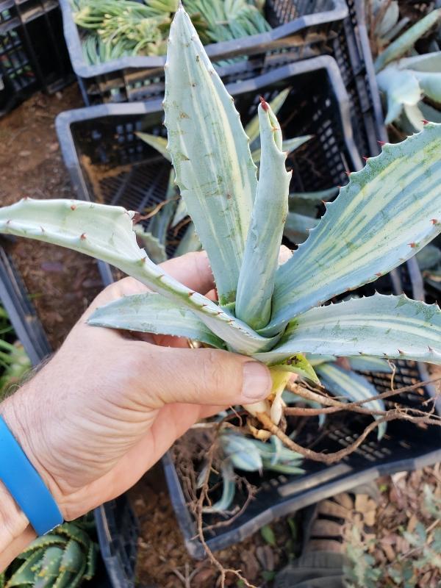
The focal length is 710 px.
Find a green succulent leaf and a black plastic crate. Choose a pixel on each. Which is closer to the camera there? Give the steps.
Green succulent leaf: at (208, 153), depth ≈ 44.9 cm
Black plastic crate: at (148, 173), depth ≈ 78.7 cm
Depths: 44.9 < 78.7
Answer: green succulent leaf
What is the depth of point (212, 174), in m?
0.453
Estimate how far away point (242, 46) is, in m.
0.687
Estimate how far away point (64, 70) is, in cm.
87.3
